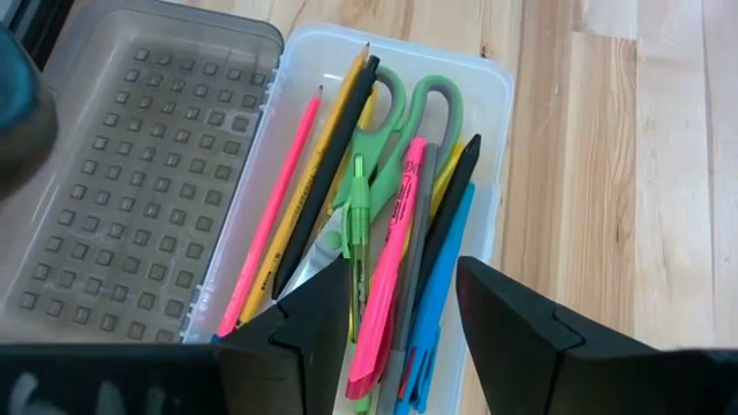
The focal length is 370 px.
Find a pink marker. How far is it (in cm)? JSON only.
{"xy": [245, 283], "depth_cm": 20.1}
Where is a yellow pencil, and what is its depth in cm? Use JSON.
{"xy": [272, 257], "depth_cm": 20.5}
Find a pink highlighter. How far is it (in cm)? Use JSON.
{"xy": [375, 333], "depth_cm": 17.6}
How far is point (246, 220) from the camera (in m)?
0.210
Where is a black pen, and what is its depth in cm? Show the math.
Location: (367, 76)
Opposite edges: (273, 298), (376, 56)
Apparent size = sqrt((376 - 273)^2 + (298 - 56)^2) = 263 px
Physical size ≈ 14.7 cm
Distance from the camera = focal length * physical size / apparent size = 370 * 14.7 / 263 = 20.7 cm
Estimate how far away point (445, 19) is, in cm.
26.2
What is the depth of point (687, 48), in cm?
25.2
